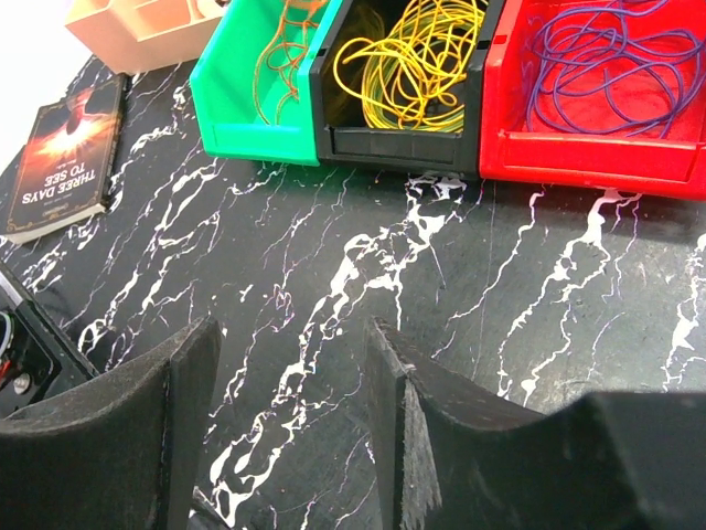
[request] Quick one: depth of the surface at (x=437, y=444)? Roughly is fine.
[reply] 7 cm
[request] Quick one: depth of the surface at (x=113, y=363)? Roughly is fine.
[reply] 40 cm
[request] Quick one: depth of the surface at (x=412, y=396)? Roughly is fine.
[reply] 8 cm
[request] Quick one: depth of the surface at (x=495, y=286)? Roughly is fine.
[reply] 30 cm
